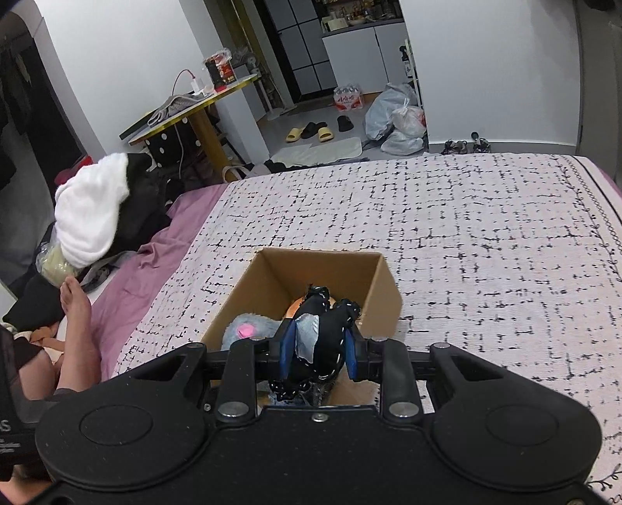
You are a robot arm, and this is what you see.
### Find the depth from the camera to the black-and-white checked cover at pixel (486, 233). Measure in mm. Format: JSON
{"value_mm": 391}

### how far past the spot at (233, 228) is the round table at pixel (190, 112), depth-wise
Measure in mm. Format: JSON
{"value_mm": 143}

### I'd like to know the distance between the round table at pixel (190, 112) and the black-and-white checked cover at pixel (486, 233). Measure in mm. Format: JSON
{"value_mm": 859}

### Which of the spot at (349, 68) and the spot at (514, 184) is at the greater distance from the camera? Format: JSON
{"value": "spot at (349, 68)"}

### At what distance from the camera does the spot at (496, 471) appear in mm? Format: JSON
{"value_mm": 33}

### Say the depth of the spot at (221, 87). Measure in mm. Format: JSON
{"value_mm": 870}

